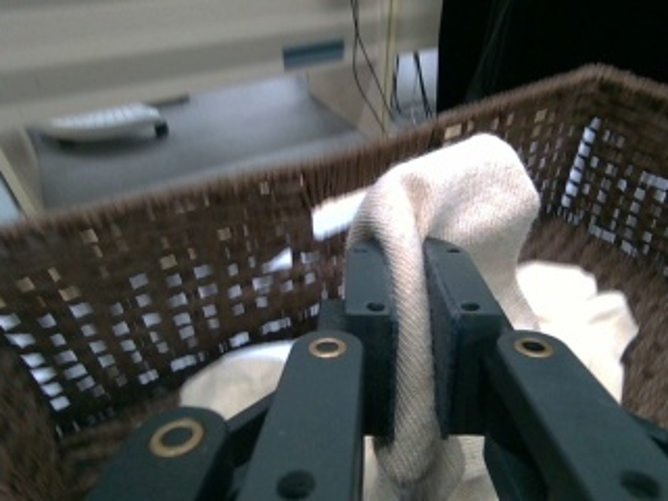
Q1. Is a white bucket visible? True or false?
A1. False.

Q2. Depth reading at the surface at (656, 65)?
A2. About 111.9 cm.

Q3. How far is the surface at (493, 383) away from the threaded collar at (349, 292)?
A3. Threaded collar not visible.

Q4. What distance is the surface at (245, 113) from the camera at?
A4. About 195.5 cm.

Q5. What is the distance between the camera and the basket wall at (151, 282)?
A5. About 21.2 cm.

